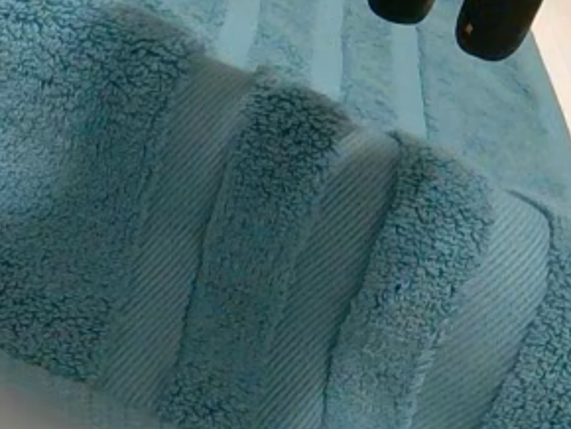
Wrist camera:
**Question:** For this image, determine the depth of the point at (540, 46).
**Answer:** Somewhere near 48.7 centimeters.

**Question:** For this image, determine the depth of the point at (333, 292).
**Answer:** Somewhere near 18.6 centimeters.

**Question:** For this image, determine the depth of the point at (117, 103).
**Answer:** Somewhere near 17.7 centimeters.

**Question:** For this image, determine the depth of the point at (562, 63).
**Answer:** Somewhere near 48.4 centimeters.

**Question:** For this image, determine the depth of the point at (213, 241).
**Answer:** Somewhere near 18.0 centimeters.

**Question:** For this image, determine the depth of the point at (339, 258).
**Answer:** Somewhere near 18.7 centimeters.

